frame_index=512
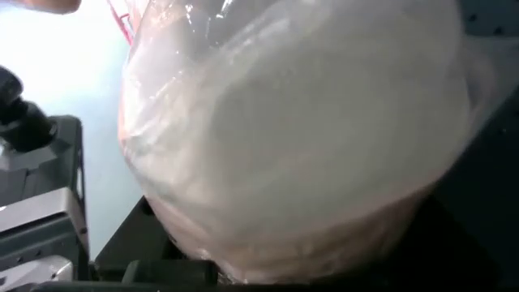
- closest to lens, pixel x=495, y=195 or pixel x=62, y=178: pixel x=495, y=195
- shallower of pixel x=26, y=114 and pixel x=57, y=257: pixel x=57, y=257
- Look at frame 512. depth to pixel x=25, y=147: 48 cm
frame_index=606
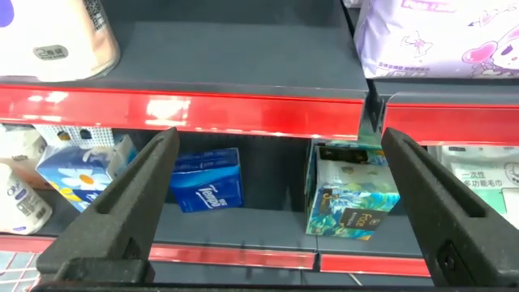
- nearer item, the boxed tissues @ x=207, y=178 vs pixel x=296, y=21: pixel x=296, y=21
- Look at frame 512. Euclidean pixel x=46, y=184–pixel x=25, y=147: 10 cm
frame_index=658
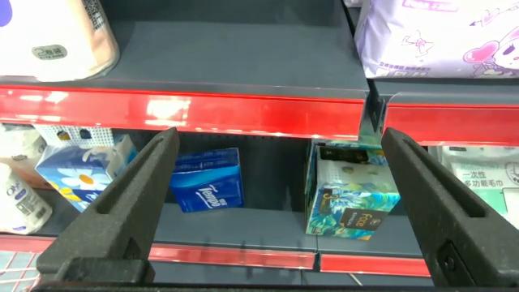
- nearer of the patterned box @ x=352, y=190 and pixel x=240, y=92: pixel x=240, y=92
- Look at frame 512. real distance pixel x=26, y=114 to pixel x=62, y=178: 13 cm
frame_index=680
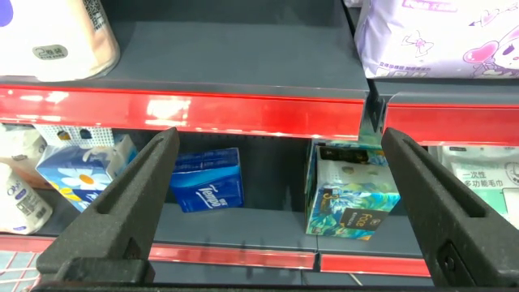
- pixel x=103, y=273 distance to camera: 6 cm
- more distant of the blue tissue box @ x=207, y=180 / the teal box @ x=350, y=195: the blue tissue box
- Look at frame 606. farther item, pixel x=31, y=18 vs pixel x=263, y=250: pixel x=263, y=250
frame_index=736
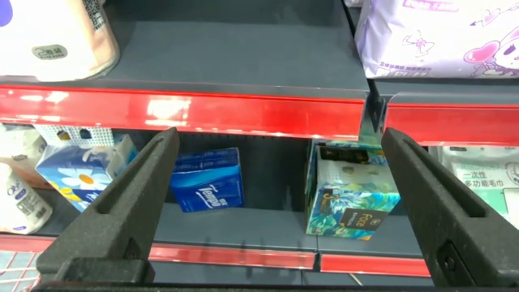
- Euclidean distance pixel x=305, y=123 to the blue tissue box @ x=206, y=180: 34 cm
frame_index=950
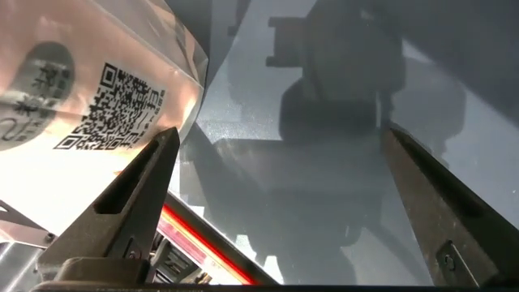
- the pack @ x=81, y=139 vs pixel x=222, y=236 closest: the pack @ x=81, y=139
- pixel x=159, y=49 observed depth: 10 cm
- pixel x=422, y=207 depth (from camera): 9 cm
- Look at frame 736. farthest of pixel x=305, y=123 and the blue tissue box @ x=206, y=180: the blue tissue box @ x=206, y=180
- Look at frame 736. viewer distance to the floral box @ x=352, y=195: 44 cm
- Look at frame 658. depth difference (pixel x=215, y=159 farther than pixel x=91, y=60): 29 cm
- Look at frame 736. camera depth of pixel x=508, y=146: 26 cm
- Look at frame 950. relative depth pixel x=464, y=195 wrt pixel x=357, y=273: -6 cm
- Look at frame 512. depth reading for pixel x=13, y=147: 48 cm
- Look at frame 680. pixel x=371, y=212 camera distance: 48 cm
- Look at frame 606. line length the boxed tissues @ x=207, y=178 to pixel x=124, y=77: 31 cm
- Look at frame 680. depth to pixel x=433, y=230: 9 cm
